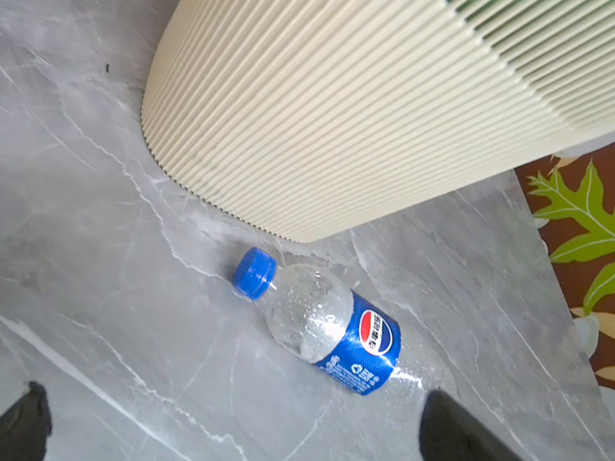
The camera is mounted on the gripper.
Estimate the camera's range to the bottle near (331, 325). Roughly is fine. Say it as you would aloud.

twenty-seven centimetres

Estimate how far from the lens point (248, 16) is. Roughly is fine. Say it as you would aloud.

eighteen centimetres

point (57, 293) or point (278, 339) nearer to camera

point (57, 293)

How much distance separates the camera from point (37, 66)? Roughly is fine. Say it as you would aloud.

twenty-three centimetres

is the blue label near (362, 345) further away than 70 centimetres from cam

no

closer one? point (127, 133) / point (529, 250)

point (127, 133)

